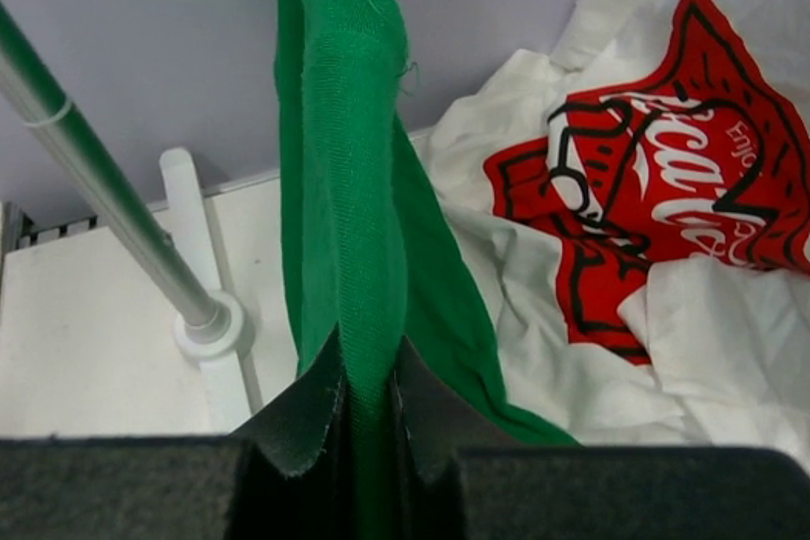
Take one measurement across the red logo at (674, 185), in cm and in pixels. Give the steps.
Real span ≈ 16.0 cm
Edge pixels: (562, 251), (797, 113)
Span in pixels = √((797 − 562)² + (251 − 113)²) = 273 px
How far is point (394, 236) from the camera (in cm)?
12.7
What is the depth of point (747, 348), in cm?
36.7
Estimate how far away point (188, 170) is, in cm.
54.4
